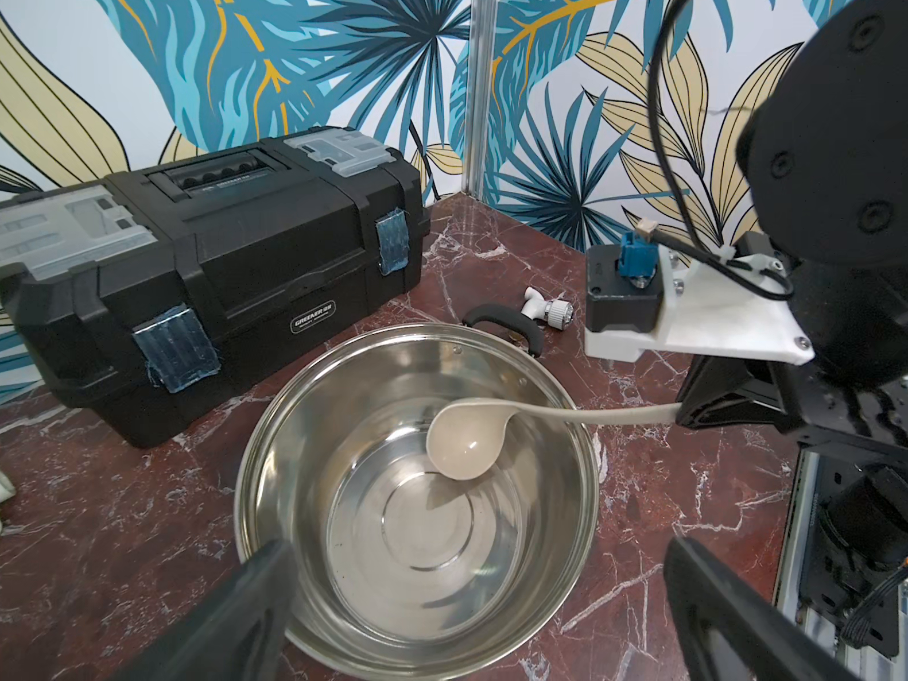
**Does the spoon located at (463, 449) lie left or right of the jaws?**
Left.

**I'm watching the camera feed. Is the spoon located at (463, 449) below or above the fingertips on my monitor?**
Above.

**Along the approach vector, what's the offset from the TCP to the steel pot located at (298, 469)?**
7.0 inches.

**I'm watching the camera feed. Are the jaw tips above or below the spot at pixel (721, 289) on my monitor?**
Below.

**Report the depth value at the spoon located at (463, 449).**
15.1 inches.

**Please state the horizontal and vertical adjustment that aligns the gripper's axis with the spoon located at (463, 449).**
0.6 inches left and 7.1 inches down.

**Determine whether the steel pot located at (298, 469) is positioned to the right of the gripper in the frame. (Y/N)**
N.

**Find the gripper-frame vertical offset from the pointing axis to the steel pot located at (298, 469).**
5.9 inches down.

